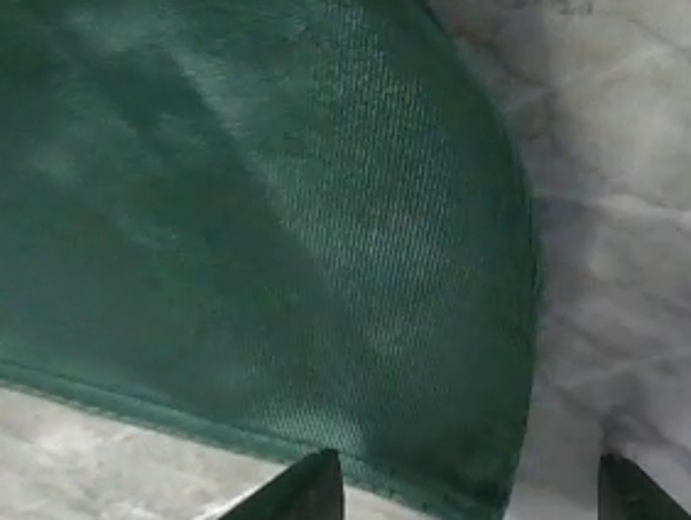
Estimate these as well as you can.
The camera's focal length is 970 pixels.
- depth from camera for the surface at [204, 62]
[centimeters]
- 12.3 cm
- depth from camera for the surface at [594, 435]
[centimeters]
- 14.0 cm
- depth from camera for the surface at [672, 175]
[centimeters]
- 11.2 cm
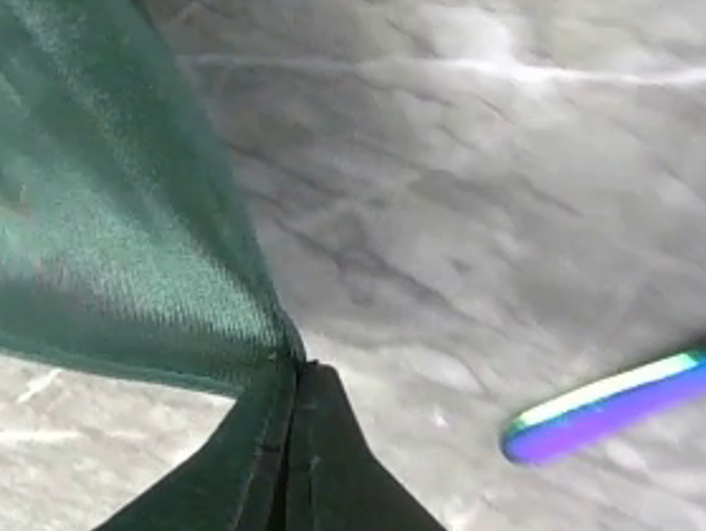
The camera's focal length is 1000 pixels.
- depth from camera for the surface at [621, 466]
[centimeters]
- 19.6 cm
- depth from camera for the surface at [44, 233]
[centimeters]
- 17.7 cm
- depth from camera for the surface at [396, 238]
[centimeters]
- 17.2 cm
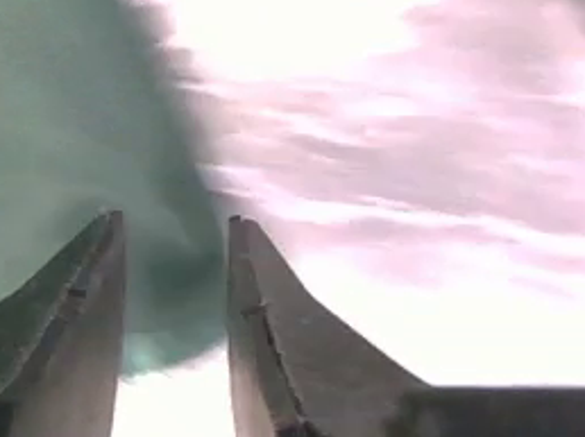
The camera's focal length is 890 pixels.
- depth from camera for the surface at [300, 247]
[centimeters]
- 20.3 cm
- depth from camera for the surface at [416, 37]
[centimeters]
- 17.6 cm
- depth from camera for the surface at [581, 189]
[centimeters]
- 19.9 cm
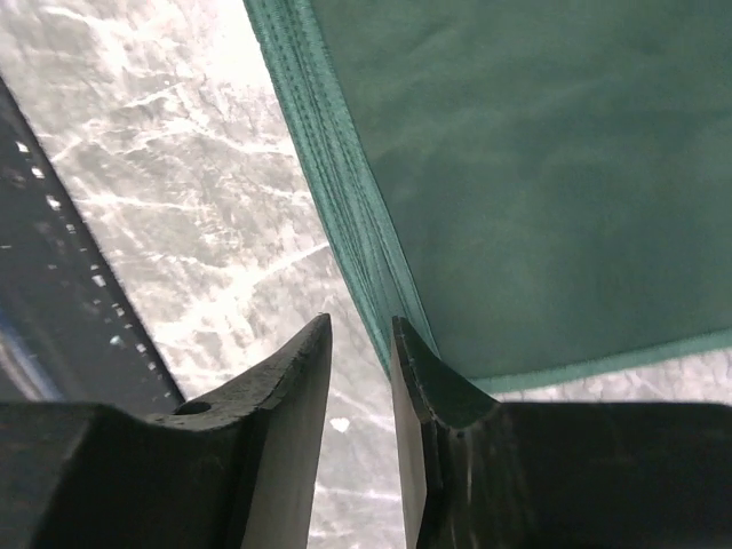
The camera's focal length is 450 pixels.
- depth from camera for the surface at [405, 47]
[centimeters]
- 16.2 cm
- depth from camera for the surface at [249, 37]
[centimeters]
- 16.6 cm
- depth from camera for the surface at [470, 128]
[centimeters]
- 17.0 cm
